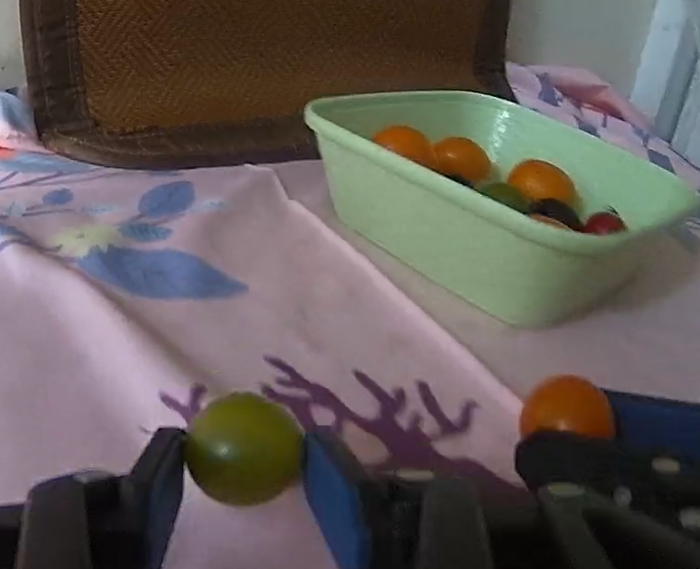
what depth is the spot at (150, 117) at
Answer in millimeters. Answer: Roughly 421 mm.
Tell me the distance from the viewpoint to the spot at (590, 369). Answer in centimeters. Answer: It's 26.9 cm away.
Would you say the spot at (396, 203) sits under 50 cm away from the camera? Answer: Yep.
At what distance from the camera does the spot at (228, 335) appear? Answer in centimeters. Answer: I'd estimate 24.1 cm.
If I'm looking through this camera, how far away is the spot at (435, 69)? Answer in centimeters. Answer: I'd estimate 53.2 cm.
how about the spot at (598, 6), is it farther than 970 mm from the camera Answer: Nope.
